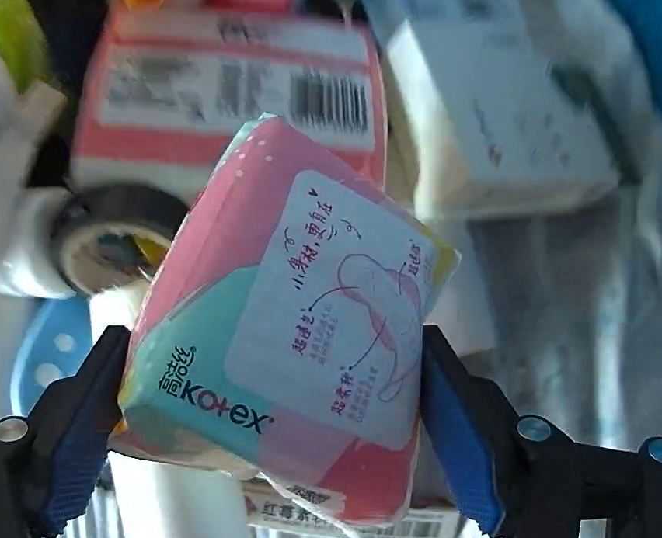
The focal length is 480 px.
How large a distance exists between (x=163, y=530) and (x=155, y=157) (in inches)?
4.67

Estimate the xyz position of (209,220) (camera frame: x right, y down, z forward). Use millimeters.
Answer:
(-24, -10, 95)

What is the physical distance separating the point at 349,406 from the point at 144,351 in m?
0.041

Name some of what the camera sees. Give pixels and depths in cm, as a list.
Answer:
- white box (493, 112): 17.2 cm
- large pink pack (229, 96): 15.3 cm
- black tape roll (113, 236): 14.2 cm

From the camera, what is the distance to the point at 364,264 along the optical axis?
107 mm

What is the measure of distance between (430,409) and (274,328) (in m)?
0.040

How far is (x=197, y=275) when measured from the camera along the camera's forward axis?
0.089m

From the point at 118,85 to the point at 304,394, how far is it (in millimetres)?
124

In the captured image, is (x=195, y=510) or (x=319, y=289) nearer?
(x=319, y=289)

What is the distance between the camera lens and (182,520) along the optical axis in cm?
12.6

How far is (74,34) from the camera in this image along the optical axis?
175 millimetres

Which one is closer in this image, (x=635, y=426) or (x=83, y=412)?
(x=83, y=412)

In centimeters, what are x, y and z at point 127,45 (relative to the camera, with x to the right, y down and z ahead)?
(-7.3, -8.0, 14.9)

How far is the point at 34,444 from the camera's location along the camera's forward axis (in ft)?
0.218

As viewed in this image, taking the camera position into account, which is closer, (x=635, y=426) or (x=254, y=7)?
(x=254, y=7)

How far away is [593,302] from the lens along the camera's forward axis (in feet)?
0.738

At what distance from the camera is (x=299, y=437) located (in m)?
0.088

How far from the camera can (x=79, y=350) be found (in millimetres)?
159
